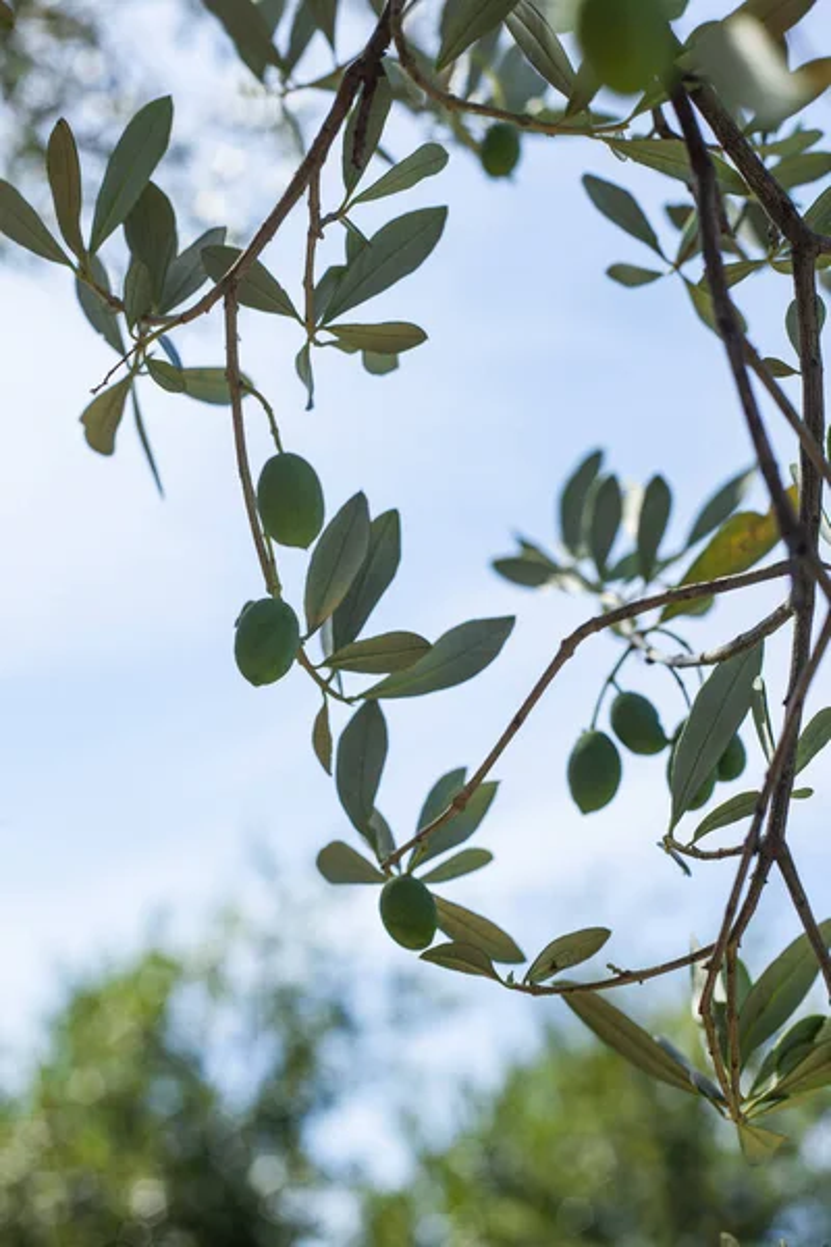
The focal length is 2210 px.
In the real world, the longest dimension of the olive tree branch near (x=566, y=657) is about 0.116 m.
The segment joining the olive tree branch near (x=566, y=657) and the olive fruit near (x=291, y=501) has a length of 0.077 m.
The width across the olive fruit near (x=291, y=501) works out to 0.016 m.
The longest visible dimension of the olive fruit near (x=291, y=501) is 0.022 m.
